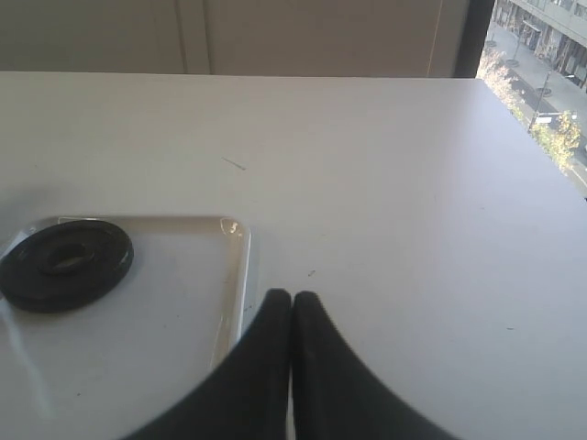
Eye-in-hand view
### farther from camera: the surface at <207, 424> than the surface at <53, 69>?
Nope

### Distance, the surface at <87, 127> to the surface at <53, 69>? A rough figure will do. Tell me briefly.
Around 23 cm, point to point.

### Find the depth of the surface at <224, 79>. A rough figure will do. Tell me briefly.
Estimated at 70 cm.

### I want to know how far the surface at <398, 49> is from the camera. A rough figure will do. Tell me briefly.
Around 72 cm.

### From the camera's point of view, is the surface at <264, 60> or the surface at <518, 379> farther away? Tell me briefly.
the surface at <264, 60>

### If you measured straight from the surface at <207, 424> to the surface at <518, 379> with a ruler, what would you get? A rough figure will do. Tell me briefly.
It comes to 26 cm.

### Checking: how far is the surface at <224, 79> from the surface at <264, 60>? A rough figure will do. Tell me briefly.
Straight line: 8 cm.

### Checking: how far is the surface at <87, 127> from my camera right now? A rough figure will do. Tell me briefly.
It's 59 cm away.

